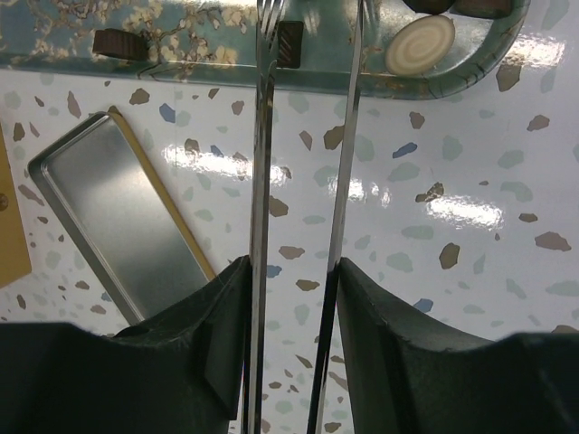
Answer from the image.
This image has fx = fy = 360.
How far is it from pixel (492, 102) over to pixel (324, 236)?
1) 45.9 in
2) 22.5 in
3) 5.4 in
4) 11.0 in
3) 5.4 in
How far does the camera sit from pixel (374, 209)?
1) 9.8 in
2) 4.5 in
1) 9.8 in
Need depth of pixel (492, 102) from the camera.
1) 13.0 in
2) 21.0 in
3) 34.0 in
4) 8.0 in
4) 8.0 in
